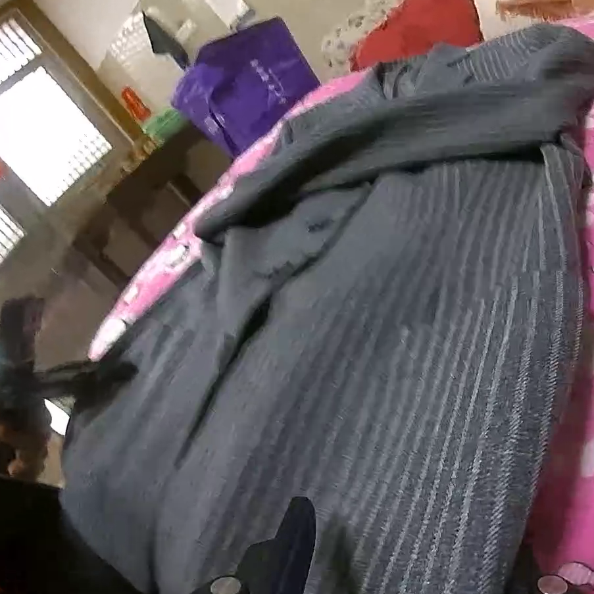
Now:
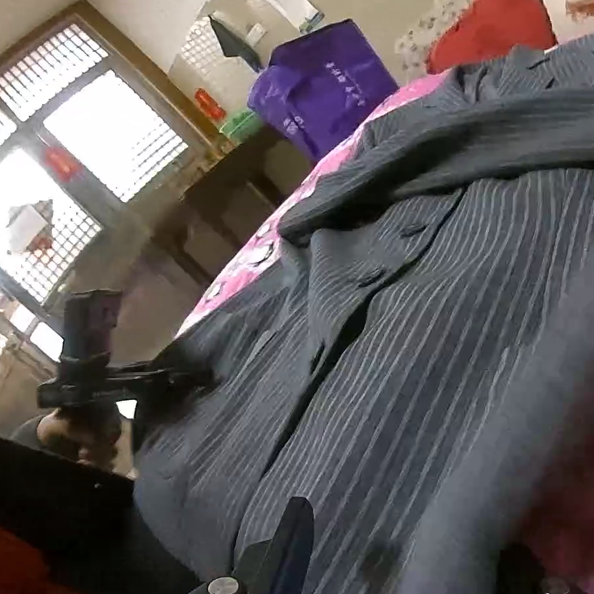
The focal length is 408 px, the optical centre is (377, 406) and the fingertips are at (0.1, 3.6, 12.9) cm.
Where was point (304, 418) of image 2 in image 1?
[212, 412]
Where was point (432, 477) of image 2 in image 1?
[337, 459]
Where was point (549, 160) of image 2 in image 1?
[456, 153]
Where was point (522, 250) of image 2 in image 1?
[425, 239]
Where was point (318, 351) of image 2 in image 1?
[226, 347]
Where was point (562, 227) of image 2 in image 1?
[465, 216]
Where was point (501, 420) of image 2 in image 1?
[406, 399]
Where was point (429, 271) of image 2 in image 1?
[333, 264]
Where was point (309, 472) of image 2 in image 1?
[220, 464]
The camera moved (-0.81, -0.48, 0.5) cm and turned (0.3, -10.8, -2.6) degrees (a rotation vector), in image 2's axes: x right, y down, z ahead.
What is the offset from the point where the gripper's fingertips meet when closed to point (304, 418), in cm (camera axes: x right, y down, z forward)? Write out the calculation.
Match in image 1: (212, 412)
Lens distortion: small
Corrected for the turn = (212, 412) rotated by (-0.3, 10.8, 2.6) degrees = (296, 408)
Shift in y = 408 - 418 = -10 px
Pixels from centre = 408 - 406 = 2 px
Depth = (focal length × move down - pixels from centre × move ahead) / shift = (408 × (-0.48) - 2 × 0.5) / (-10) = (-195.84 - 1) / (-10) = -196.84 / (-10) = 19.7 cm
Right of the camera = (x - centre x) × depth / focal length = (304 - 377) × 19.7 / 408 = -3.5 cm
Down from the camera = (y - centre y) × depth / focal length = (418 - 406) × 19.7 / 408 = 0.6 cm
Offset = (right, down, depth) - fingertips = (-3.5, 0.6, 19.7) - (0.1, 3.6, 12.9) = (-3.6, -3.0, 6.8) cm
Is that point where the fingertips would close? no
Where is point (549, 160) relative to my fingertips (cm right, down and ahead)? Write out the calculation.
Match in image 1: (456, 153)
Lens distortion: too large to triangulate
Depth by eye ≈ 21.3 cm
Right of the camera ≈ 11.2 cm
Down from the camera ≈ -16.1 cm
Offset = (right, down, depth) - fingertips = (11.2, -16.1, 21.3) - (0.1, 3.6, 12.9) = (11.1, -19.7, 8.4) cm
Is that point where the fingertips would close? no
